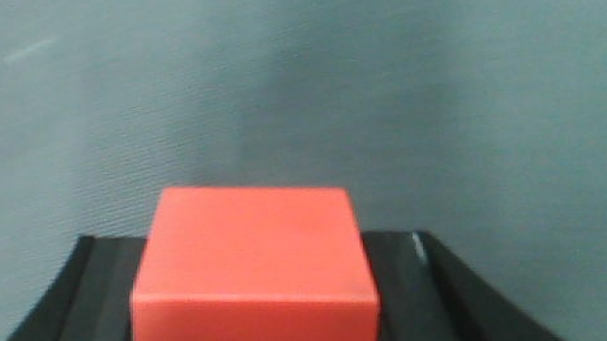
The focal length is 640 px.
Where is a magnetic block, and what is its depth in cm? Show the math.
Pixel: (256, 303)
Edge pixels: (132, 312), (377, 312)
Apparent size = 377 − 132 = 245 px
Actual size ≈ 3.4 cm
Distance = focal length × actual size / apparent size = 640 × 3.4 / 245 = 8.9 cm
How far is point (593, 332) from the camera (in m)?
0.191
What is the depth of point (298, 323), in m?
0.089
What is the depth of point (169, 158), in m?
0.219
